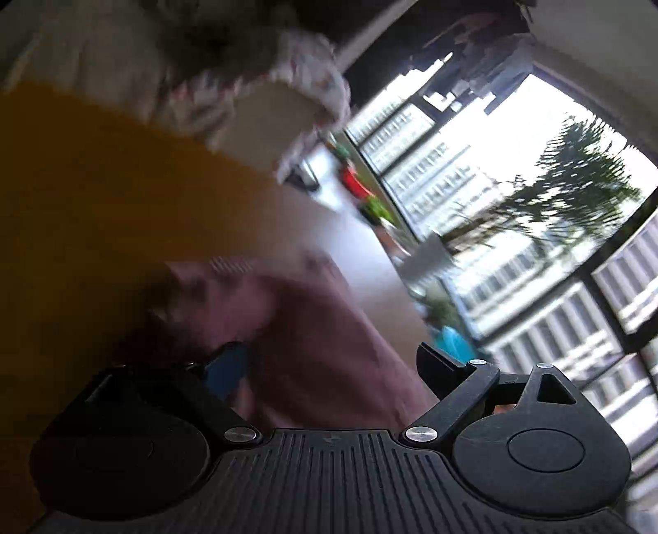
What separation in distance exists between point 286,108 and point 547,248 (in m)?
1.982

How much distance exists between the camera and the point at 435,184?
273.9 cm

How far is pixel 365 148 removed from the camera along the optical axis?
3.530 m

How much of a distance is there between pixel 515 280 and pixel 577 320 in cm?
57.4

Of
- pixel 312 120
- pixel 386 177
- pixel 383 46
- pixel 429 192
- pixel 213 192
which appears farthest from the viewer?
pixel 386 177

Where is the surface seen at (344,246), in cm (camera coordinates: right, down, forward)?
(2.0, -3.6, 43.1)

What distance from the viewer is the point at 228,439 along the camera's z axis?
0.201 ft

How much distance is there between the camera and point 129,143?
0.223m

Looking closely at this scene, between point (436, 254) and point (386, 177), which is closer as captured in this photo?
point (436, 254)

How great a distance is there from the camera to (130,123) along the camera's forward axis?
9.30 inches

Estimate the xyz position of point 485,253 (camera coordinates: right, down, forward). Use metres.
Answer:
(1.194, -0.142, 2.145)

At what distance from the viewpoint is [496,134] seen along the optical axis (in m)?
2.152

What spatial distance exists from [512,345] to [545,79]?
2.343 meters

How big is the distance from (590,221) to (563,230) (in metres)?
0.230

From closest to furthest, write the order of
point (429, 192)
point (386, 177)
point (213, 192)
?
point (213, 192) → point (429, 192) → point (386, 177)

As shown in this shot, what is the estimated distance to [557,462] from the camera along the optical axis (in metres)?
0.043

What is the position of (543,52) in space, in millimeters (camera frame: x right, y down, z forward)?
(1914, -1971, 1704)

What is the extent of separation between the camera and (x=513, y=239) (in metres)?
1.983

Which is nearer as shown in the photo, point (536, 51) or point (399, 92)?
point (536, 51)

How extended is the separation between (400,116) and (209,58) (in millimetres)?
3036

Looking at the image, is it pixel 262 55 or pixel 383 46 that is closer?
pixel 262 55

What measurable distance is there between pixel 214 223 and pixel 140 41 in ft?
2.558

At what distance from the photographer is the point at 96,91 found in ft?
1.675
